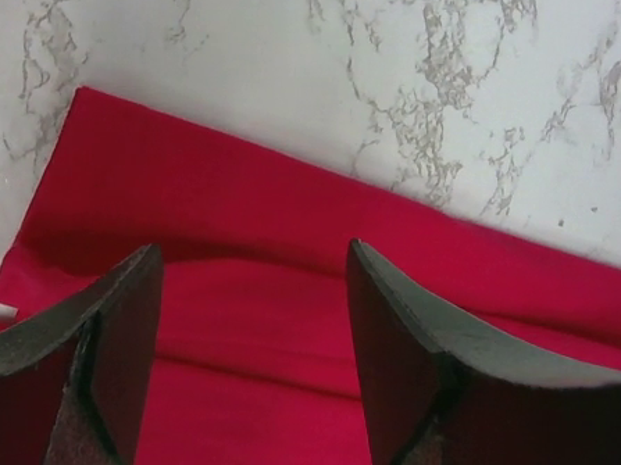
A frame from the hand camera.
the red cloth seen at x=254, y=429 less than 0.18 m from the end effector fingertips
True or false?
true
